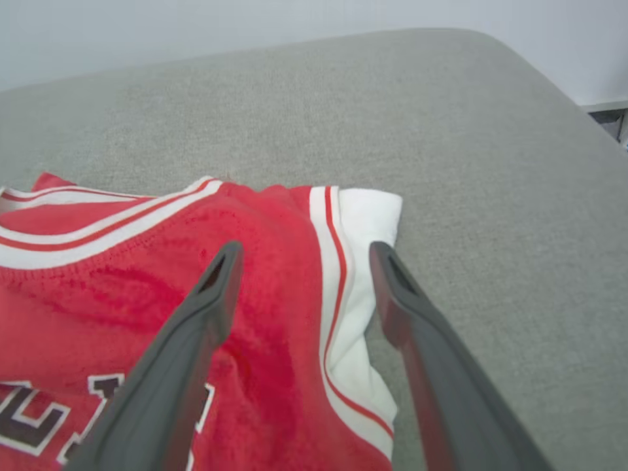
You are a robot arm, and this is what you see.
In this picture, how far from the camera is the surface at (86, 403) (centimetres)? Approximately 13.7cm.
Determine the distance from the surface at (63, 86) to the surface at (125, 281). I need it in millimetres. The distance is about 330mm.
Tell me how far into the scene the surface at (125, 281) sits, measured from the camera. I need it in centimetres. Looks like 14.7cm.
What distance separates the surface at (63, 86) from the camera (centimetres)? 33.7cm.
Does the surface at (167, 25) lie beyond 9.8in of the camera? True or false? true
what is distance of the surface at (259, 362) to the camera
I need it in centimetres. That's 14.4cm.
